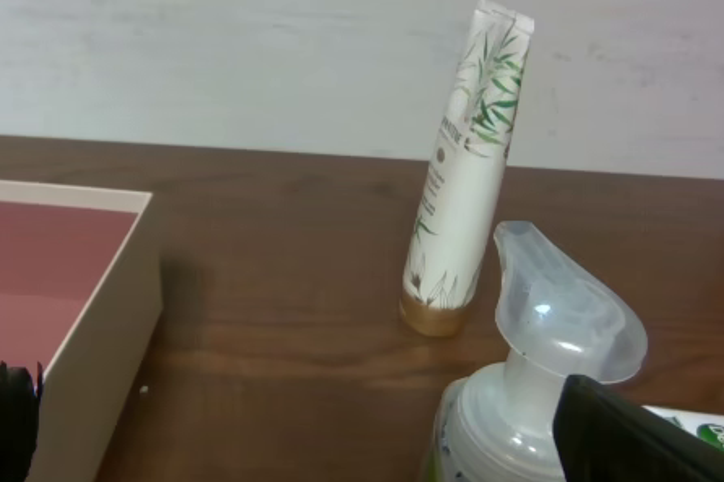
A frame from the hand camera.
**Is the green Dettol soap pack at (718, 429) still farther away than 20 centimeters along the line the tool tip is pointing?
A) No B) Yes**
A

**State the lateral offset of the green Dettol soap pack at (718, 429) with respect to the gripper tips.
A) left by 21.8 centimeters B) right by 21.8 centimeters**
B

